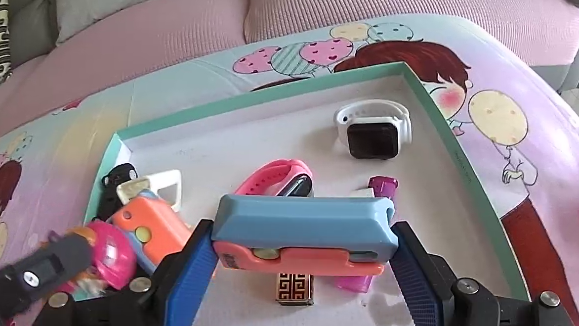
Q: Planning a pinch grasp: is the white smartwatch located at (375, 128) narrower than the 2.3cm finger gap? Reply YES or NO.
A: NO
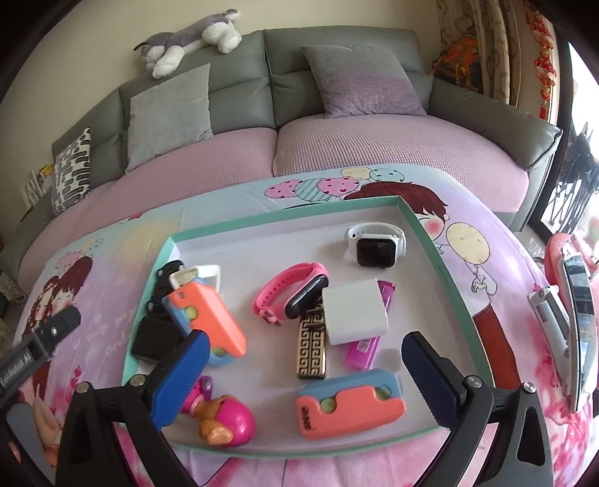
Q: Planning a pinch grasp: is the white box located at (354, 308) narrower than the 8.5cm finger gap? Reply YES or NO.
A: YES
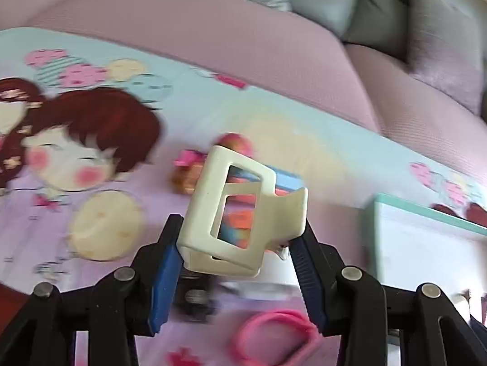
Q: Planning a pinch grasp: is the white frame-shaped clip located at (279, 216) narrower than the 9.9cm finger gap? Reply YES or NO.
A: YES
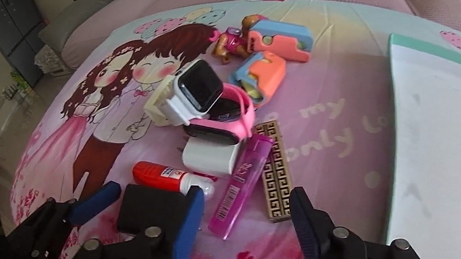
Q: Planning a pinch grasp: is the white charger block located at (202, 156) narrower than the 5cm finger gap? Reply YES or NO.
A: YES
